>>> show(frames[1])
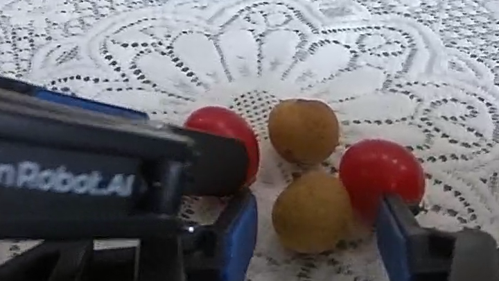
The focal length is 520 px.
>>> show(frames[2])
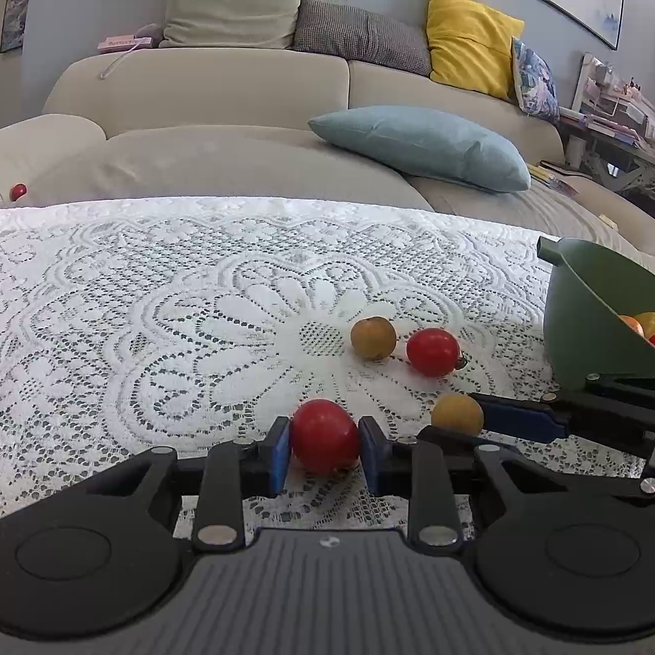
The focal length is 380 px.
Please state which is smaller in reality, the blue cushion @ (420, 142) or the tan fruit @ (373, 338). tan fruit
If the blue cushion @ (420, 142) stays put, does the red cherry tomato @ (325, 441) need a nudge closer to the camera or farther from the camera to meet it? farther
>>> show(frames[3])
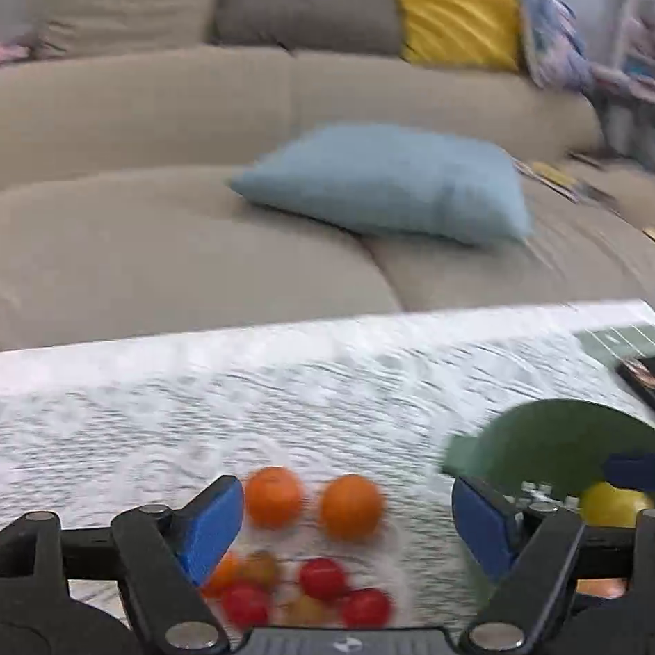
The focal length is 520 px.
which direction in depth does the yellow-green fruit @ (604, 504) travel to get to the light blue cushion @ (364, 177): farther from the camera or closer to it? farther
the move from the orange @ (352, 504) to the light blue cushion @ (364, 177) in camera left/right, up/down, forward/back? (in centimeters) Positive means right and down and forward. [2.3, -36.2, 40.2]
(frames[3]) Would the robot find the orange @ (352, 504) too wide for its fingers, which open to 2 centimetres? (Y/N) Y
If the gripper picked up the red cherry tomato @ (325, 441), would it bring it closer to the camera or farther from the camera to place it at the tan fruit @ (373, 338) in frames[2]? farther
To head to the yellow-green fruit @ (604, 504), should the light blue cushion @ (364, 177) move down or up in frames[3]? down
